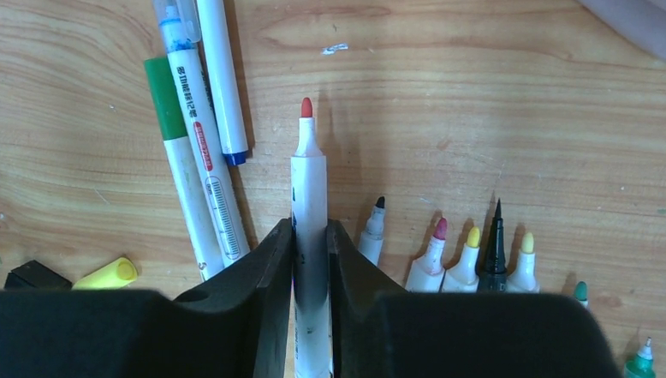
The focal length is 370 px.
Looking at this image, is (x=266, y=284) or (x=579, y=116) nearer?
(x=266, y=284)

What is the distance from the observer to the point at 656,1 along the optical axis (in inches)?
3.52

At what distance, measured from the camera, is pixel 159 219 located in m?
0.162

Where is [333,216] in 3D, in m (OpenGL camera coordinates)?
(0.000, -0.011, -0.151)

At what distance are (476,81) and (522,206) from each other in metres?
0.050

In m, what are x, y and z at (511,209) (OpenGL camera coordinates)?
(0.068, -0.008, -0.140)

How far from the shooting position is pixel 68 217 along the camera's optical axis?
169mm

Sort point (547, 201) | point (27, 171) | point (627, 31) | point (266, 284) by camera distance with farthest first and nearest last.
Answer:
point (27, 171), point (547, 201), point (627, 31), point (266, 284)

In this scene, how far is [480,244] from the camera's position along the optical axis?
146mm

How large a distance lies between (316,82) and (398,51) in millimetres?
32

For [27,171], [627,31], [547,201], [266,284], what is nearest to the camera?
[266,284]

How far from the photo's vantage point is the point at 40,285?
0.554 feet

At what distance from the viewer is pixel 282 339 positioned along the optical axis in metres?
0.112

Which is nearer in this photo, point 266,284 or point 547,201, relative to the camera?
point 266,284

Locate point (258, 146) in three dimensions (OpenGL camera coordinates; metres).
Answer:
(-0.030, 0.017, -0.147)

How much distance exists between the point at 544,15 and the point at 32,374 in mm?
151

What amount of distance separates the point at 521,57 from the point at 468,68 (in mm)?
18

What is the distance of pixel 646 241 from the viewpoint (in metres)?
0.137

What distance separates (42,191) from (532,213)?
0.212 metres

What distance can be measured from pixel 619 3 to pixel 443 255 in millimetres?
100

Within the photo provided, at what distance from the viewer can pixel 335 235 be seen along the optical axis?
125 mm

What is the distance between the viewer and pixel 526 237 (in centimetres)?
14.1

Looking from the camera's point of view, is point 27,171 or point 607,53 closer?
point 607,53
